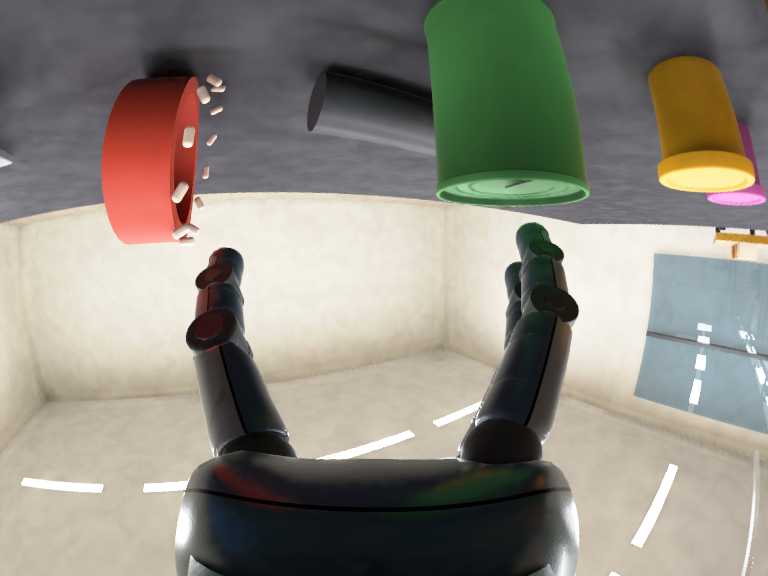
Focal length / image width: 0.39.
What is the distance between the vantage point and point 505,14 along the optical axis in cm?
7.3

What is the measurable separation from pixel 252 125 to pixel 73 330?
20.013ft

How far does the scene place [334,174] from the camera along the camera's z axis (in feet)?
1.371

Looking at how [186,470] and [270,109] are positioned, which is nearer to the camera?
[270,109]

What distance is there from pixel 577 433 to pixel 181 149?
14.763ft

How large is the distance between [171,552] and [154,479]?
1.138 m

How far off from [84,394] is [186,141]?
21.515 ft

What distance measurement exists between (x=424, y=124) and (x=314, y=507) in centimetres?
19.6

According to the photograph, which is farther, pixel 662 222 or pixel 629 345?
pixel 629 345

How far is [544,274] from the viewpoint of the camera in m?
0.080

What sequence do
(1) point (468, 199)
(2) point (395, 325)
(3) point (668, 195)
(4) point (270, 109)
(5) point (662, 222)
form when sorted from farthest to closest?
(2) point (395, 325)
(5) point (662, 222)
(3) point (668, 195)
(4) point (270, 109)
(1) point (468, 199)

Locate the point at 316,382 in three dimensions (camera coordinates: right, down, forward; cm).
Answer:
(-123.7, 173.2, 522.8)

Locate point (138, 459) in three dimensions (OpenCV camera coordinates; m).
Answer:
(-3.070, 2.144, 2.421)

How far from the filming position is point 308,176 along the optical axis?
41.9 centimetres

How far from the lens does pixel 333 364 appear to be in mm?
5695

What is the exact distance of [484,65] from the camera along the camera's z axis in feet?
0.265

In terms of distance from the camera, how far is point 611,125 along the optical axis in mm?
180

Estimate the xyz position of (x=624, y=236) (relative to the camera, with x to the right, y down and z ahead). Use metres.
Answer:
(3.327, -0.713, 3.183)

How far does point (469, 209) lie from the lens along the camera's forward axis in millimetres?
5898

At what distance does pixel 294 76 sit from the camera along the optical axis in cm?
14.9

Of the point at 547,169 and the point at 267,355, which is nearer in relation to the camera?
the point at 547,169

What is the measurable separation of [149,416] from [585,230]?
23.971ft

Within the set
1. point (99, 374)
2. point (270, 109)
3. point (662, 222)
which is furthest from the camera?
point (99, 374)
